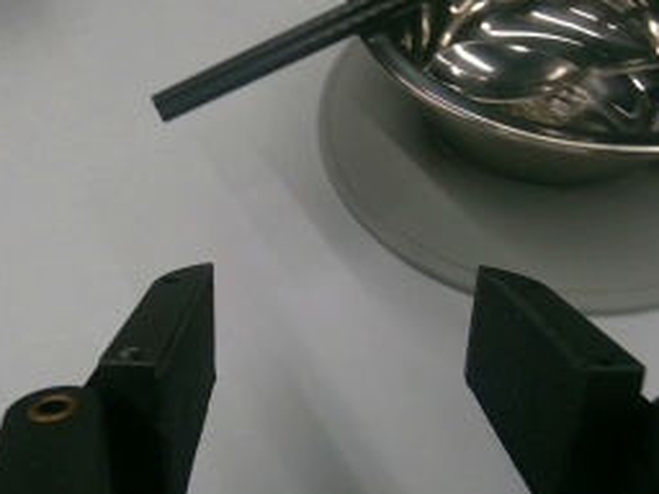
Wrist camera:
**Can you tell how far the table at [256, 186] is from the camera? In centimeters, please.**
19.8

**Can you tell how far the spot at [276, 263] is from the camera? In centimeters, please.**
18.1

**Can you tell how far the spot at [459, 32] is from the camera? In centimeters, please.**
21.0

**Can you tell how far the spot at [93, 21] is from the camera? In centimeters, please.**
25.5

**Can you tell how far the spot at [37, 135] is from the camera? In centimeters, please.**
21.6

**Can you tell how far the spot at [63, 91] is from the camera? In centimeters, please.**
22.9

